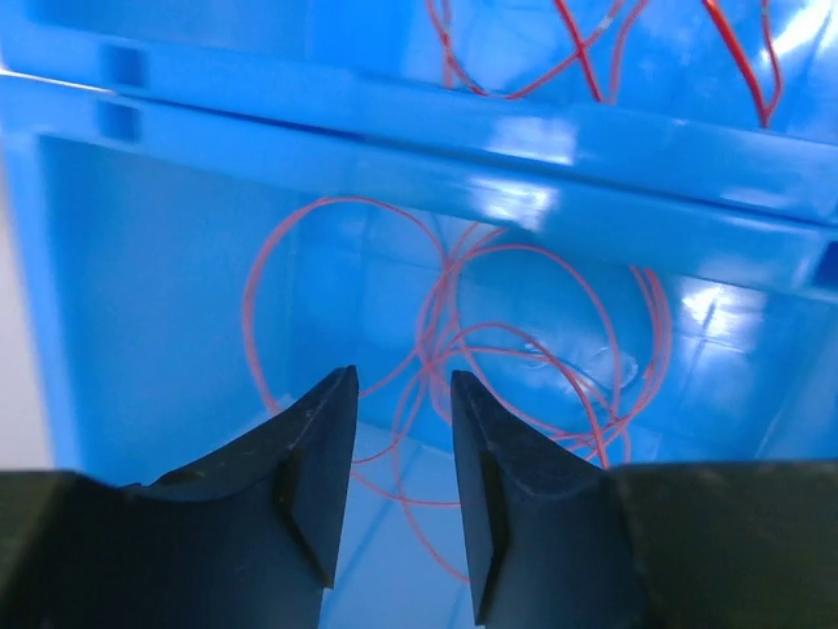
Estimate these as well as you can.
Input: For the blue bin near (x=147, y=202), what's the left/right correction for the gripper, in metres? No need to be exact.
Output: It's 0.07 metres left.
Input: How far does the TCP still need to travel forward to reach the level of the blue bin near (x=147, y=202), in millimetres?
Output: Approx. 36 millimetres.
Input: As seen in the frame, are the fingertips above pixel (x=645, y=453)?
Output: Yes.
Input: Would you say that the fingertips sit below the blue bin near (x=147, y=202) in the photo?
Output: Yes.
